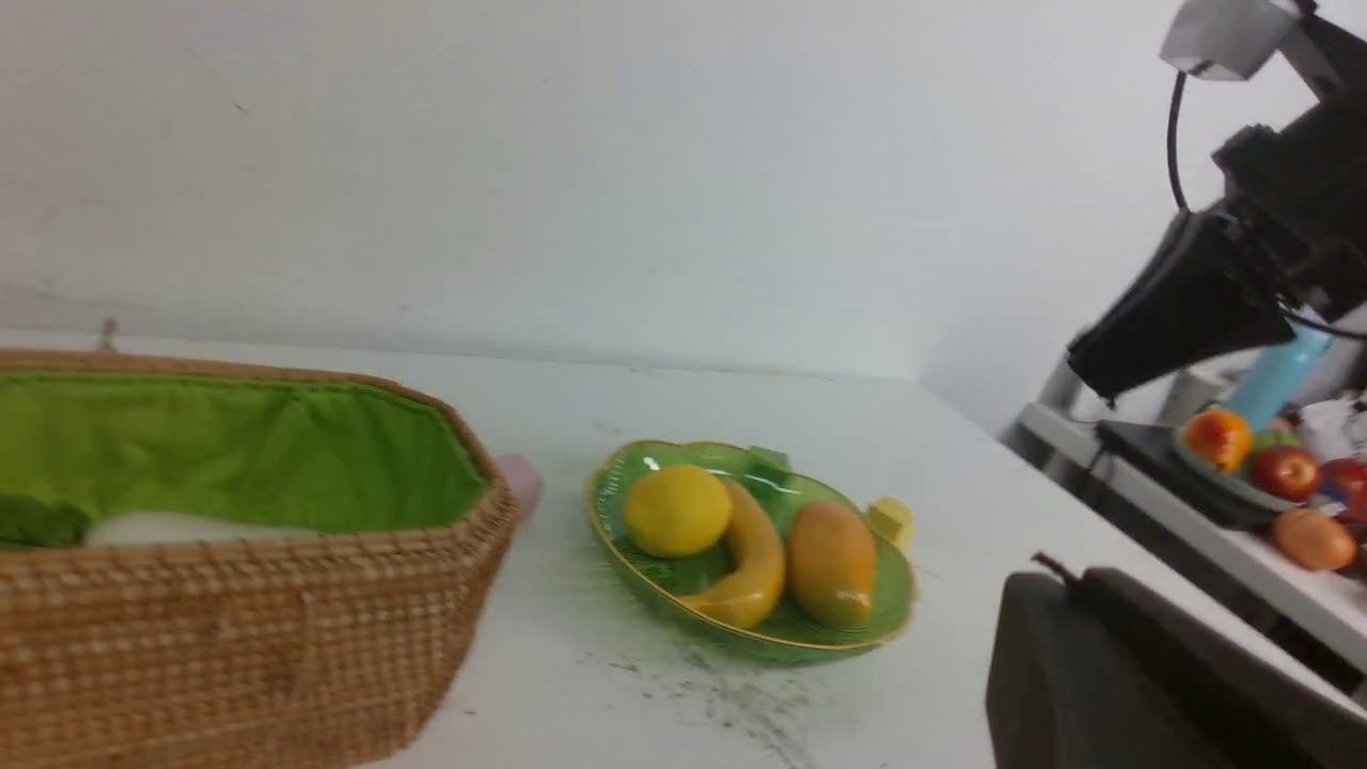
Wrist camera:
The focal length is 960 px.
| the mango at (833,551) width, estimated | 58 mm. |
